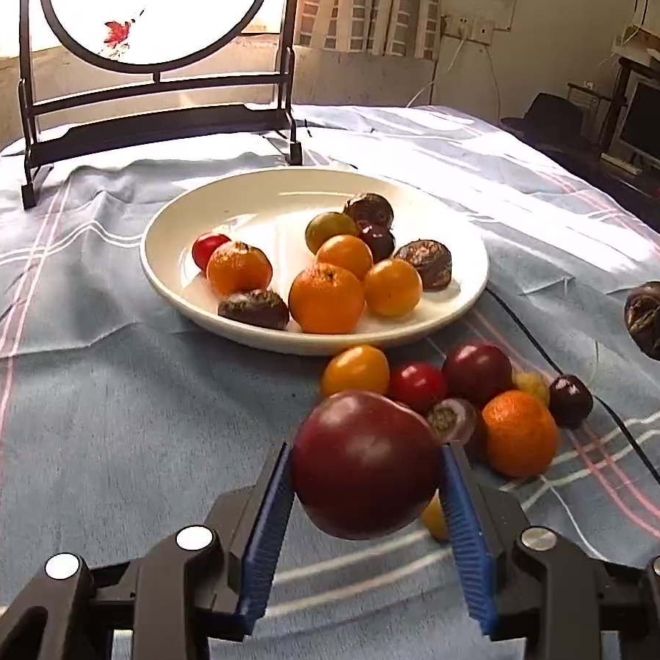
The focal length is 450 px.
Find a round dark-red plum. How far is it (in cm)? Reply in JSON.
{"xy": [367, 474], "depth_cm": 10.4}
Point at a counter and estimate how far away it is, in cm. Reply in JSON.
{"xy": [27, 419], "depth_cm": 19.7}
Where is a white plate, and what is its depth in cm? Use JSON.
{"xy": [465, 295], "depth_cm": 28.7}
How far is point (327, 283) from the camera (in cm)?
25.5
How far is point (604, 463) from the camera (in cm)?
22.8
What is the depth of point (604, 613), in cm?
6.1
